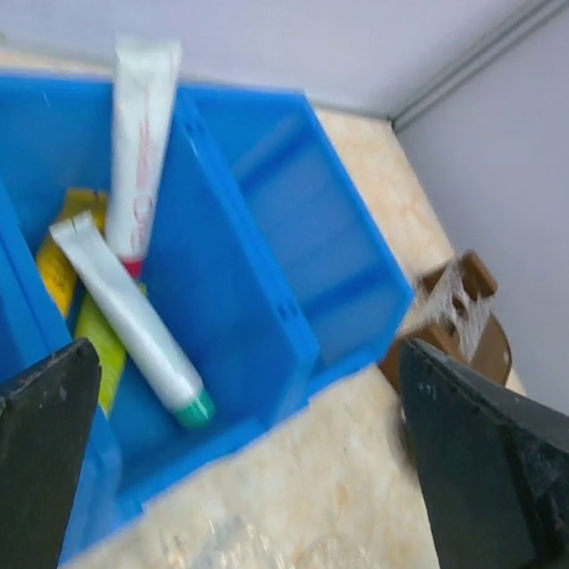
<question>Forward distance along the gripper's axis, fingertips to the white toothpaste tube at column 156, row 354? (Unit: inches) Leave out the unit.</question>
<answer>4.3</answer>
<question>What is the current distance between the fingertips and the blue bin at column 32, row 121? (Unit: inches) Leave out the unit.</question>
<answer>8.8</answer>
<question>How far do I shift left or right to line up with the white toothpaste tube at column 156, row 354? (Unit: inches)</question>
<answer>left: 2.3</answer>
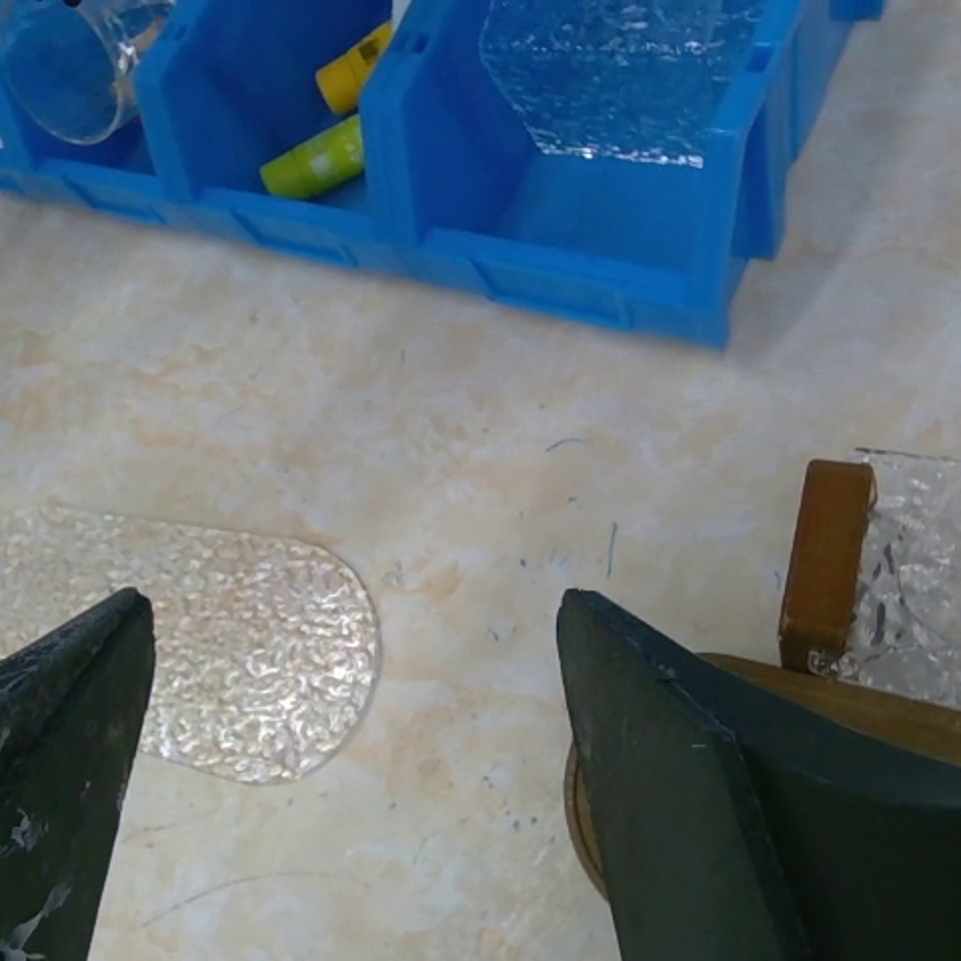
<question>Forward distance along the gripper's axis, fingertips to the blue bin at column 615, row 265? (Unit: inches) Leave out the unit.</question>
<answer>8.6</answer>
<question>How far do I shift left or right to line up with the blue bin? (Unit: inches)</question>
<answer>right: 4.0</answer>
